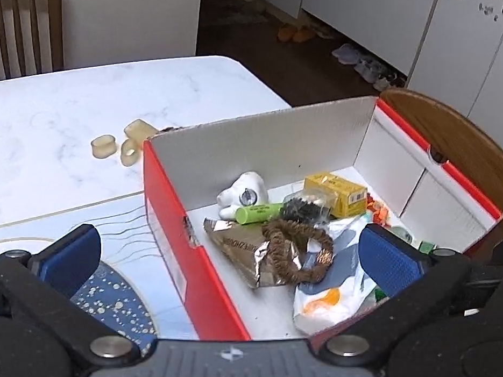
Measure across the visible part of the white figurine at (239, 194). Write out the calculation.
Physical size ≈ 5.2 cm
Opposite edges: (219, 205), (264, 183)
Size in pixels = √((264 − 219)² + (205 − 183)²) = 50 px
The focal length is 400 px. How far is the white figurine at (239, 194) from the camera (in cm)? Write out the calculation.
Depth = focal length × physical size ÷ size in pixels = 400 × 5.2 ÷ 50 = 41.6 cm
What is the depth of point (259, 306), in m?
0.339
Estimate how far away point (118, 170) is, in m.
0.458
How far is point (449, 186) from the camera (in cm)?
36.8
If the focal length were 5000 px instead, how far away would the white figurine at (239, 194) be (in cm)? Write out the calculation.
Depth = focal length × physical size ÷ size in pixels = 5000 × 5.2 ÷ 50 = 520.0 cm
